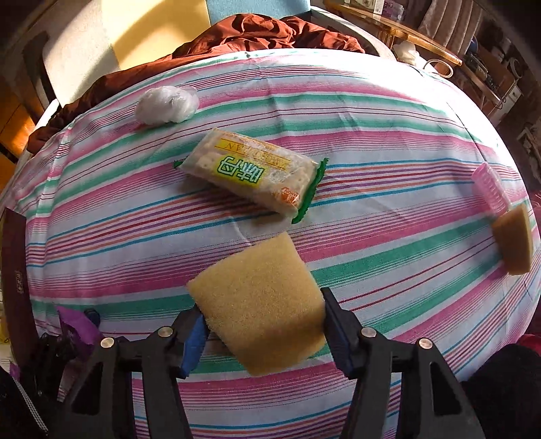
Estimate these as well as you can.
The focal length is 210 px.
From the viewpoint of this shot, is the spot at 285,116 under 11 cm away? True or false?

False.

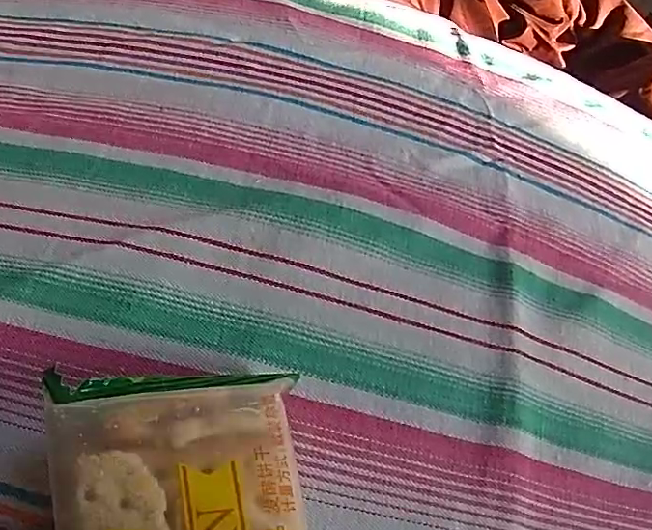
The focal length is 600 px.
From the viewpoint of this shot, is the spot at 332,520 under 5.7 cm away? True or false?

False.

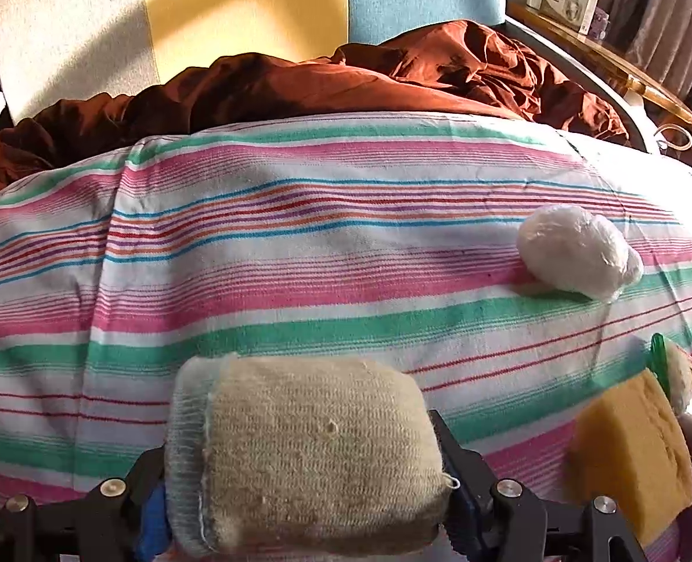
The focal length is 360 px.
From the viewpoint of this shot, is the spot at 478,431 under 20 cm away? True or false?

True.

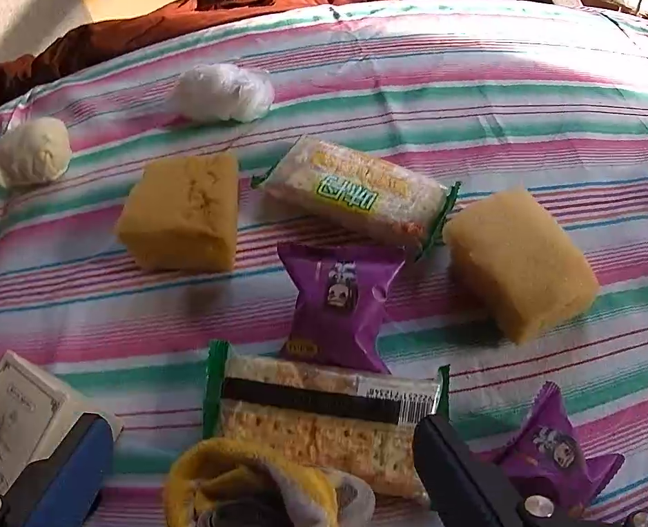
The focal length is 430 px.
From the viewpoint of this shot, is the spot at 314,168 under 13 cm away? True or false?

False.

